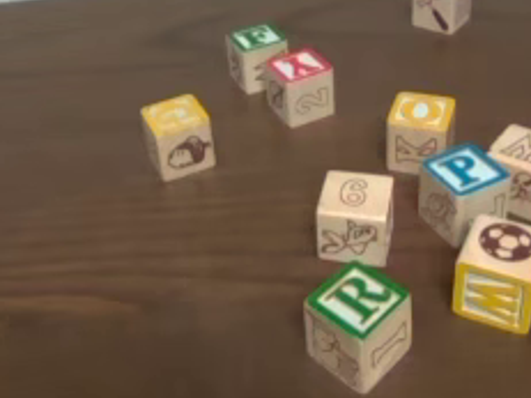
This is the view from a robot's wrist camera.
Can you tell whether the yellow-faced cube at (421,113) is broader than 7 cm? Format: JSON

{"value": false}

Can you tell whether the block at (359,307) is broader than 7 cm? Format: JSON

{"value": false}

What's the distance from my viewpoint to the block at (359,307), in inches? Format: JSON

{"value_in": 10.7}

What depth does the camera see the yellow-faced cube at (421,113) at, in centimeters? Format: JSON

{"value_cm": 37.0}

